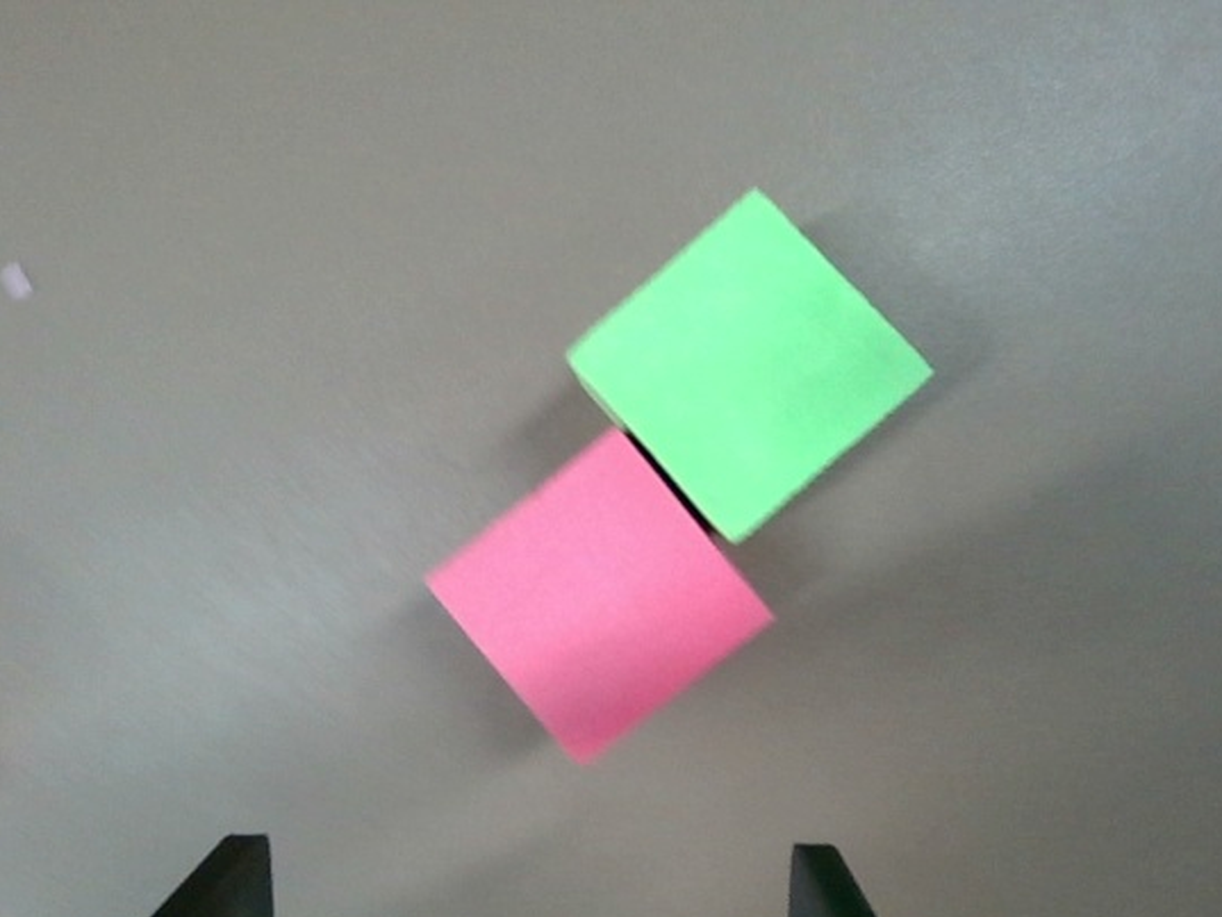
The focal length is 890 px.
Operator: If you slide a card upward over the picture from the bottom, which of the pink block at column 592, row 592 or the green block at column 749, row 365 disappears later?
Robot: The green block
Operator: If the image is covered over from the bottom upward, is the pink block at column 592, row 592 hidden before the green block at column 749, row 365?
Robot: Yes
